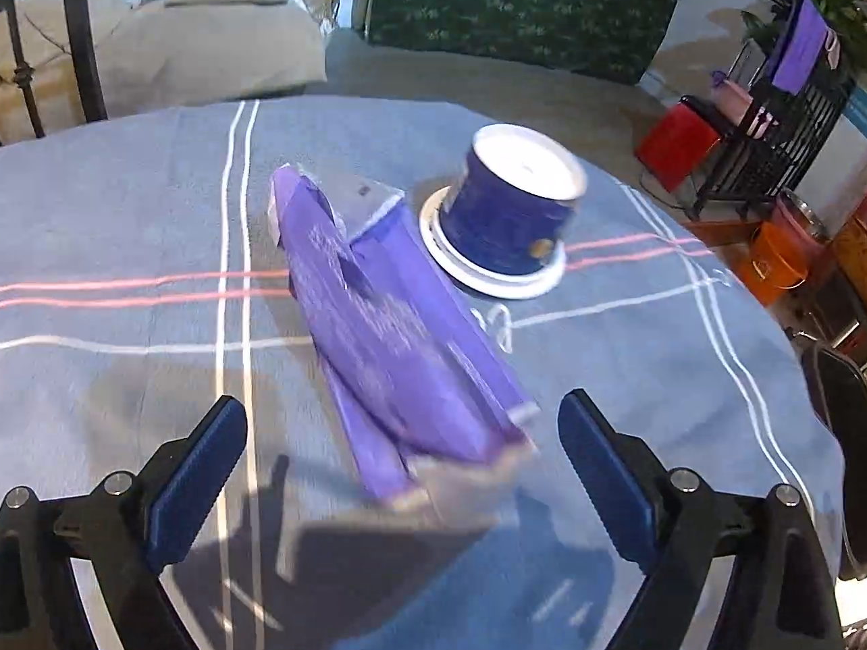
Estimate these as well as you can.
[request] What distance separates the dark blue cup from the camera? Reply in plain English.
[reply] Maybe 18.9cm.
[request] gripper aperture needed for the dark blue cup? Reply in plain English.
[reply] Maybe 5.8cm.
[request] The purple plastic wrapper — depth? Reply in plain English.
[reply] The camera is 13.0cm from the purple plastic wrapper.
